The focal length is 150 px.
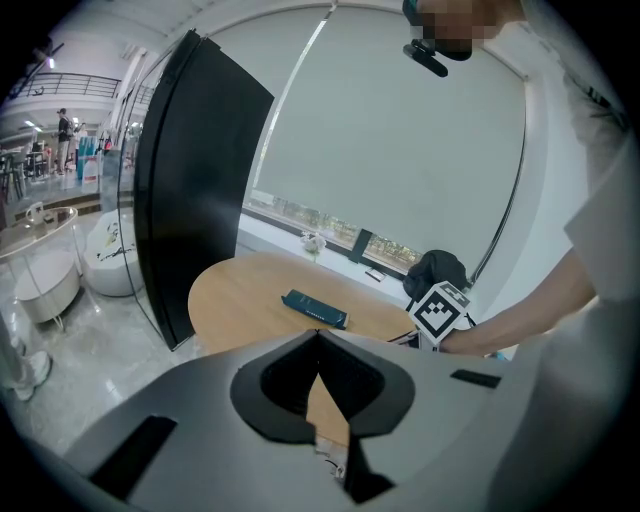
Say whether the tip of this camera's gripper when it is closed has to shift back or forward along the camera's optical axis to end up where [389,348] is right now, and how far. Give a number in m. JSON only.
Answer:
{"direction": "back", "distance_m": 0.035}

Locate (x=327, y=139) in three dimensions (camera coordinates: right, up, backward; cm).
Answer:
(6.9, 70.3, -76.6)

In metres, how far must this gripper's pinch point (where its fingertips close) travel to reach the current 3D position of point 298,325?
0.24

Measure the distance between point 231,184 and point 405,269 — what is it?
119.0 centimetres

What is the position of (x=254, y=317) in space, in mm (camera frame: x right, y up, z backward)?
(-132, -130, -301)

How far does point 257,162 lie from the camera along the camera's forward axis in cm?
91.4

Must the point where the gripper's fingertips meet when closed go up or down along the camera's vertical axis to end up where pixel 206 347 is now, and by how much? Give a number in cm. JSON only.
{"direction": "down", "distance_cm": 10.1}

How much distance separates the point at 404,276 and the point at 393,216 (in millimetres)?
446

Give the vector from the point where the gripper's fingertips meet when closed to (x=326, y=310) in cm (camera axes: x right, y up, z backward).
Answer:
(1.8, -7.9, -25.3)

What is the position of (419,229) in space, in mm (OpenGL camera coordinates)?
(627, 169, -805)

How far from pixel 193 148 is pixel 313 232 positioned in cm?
92.5

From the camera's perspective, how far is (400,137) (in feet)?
2.17

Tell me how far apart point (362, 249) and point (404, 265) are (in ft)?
1.28

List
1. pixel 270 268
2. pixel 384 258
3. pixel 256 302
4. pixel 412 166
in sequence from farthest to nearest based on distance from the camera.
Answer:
1. pixel 384 258
2. pixel 412 166
3. pixel 270 268
4. pixel 256 302

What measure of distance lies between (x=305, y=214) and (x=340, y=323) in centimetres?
92.4

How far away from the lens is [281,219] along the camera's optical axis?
3.767 feet

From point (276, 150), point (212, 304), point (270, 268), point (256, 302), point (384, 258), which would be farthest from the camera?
point (384, 258)

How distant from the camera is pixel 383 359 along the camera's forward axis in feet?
0.21

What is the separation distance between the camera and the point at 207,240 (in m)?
0.47

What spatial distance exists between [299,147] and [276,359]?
3.473 ft

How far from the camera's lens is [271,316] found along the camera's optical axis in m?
0.32

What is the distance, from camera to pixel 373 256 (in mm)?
1073

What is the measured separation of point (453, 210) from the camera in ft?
2.33

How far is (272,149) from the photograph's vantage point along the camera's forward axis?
2.825 ft

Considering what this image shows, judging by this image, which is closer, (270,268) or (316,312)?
(316,312)

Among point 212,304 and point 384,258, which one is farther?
point 384,258

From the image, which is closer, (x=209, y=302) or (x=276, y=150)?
(x=209, y=302)
